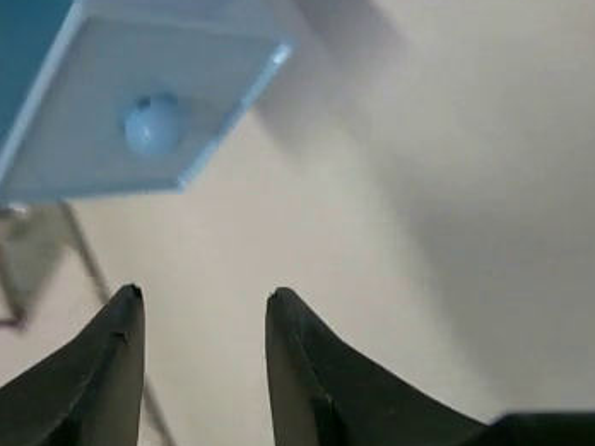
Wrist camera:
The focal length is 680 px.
Direction to move the gripper sideways, away from the round blue knob at [154, 122]: right.
Toward the plain light blue drawer at [105, 36], the round blue knob at [154, 122] needs a camera-frame move of 0.9 centimetres to the left, 1.7 centimetres up and 2.8 centimetres back.
